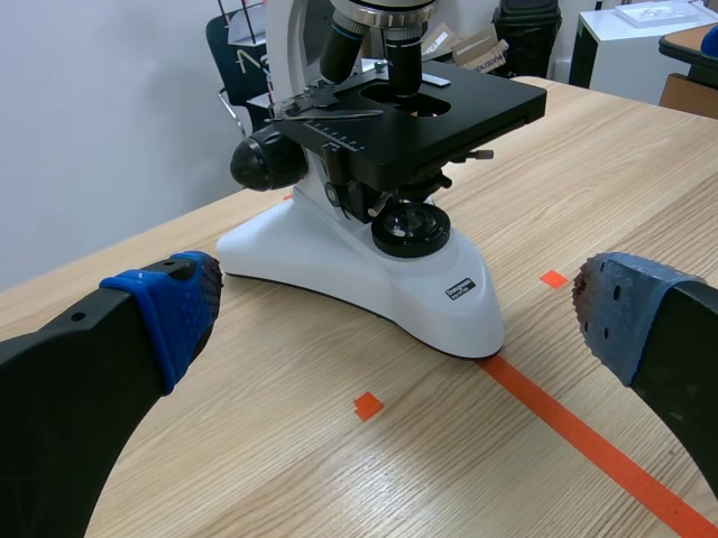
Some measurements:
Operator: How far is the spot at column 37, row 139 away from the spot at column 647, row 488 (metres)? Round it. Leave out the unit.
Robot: 1.49
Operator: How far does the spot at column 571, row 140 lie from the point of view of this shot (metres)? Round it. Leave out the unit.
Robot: 0.60
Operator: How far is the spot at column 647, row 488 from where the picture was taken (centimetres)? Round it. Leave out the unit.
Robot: 27
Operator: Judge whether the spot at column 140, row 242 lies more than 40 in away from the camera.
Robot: nope
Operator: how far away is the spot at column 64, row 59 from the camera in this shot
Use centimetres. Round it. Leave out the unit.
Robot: 116
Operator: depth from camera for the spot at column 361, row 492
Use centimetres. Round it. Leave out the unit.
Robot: 29
